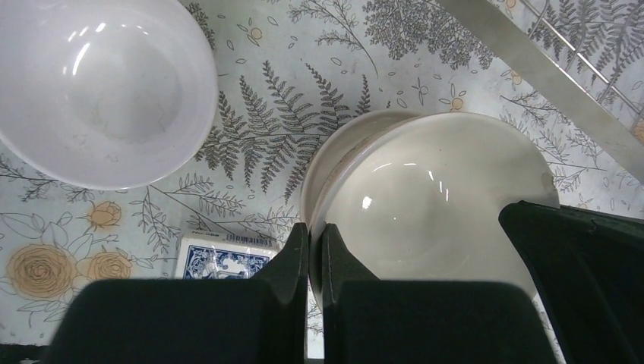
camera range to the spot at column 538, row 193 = 0.153 m
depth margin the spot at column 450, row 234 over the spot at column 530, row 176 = 0.033 m
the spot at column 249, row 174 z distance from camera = 0.236 m
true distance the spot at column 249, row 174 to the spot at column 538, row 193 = 0.176 m
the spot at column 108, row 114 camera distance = 0.203 m
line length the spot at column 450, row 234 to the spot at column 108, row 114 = 0.221 m
